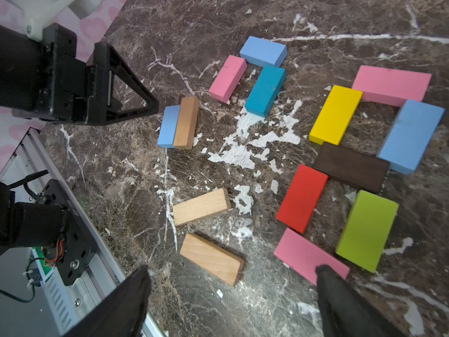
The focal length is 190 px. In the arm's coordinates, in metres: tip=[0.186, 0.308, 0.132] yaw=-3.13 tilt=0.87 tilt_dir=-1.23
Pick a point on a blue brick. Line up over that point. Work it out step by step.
Blue brick: pixel (418, 117)
Going straight down, the gripper lands at: (274, 259)
Error right in the image ~ 0.142 m
Error up in the image ~ 0.116 m
Image right, in the arm's axes = (cos(yaw), sin(yaw)) = (cos(-3.13), sin(-3.13)) = (-1.000, -0.012)
Image up, in the arm's axes = (-sin(yaw), cos(yaw)) = (0.012, -1.000)
Move = error right * image right + error up * image up = 0.142 * (-1.000, -0.012) + 0.116 * (0.012, -1.000) = (-0.141, -0.118) m
Goal = tip + move = (0.186, 0.308) + (-0.141, -0.118) = (0.045, 0.190) m
Distance to move = sqrt((-0.141)**2 + (-0.118)**2) = 0.184 m
Lined up before moving (within 0.02 m)? 0.184 >= 0.02, so no
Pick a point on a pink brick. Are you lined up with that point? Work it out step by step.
Pink brick: pixel (386, 86)
Going straight down, the gripper lands at: (274, 259)
Error right in the image ~ 0.127 m
Error up in the image ~ 0.155 m
Image right, in the arm's axes = (cos(yaw), sin(yaw)) = (cos(-3.13), sin(-3.13)) = (-1.000, -0.012)
Image up, in the arm's axes = (-sin(yaw), cos(yaw)) = (0.012, -1.000)
Move = error right * image right + error up * image up = 0.127 * (-1.000, -0.012) + 0.155 * (0.012, -1.000) = (-0.125, -0.157) m
Goal = tip + move = (0.186, 0.308) + (-0.125, -0.157) = (0.061, 0.151) m
Distance to move = sqrt((-0.125)**2 + (-0.157)**2) = 0.201 m
Lined up (within 0.02 m)? 0.201 >= 0.02, so no
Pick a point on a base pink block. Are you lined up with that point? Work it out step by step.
Base pink block: pixel (221, 89)
Going straight down, the gripper lands at: (274, 259)
Error right in the image ~ -0.055 m
Error up in the image ~ 0.206 m
Image right, in the arm's axes = (cos(yaw), sin(yaw)) = (cos(-3.13), sin(-3.13)) = (-1.000, -0.012)
Image up, in the arm's axes = (-sin(yaw), cos(yaw)) = (0.012, -1.000)
Move = error right * image right + error up * image up = -0.055 * (-1.000, -0.012) + 0.206 * (0.012, -1.000) = (0.057, -0.205) m
Goal = tip + move = (0.186, 0.308) + (0.057, -0.205) = (0.243, 0.103) m
Distance to move = sqrt(0.057**2 + (-0.205)**2) = 0.213 m
Lined up (within 0.02 m)? 0.213 >= 0.02, so no
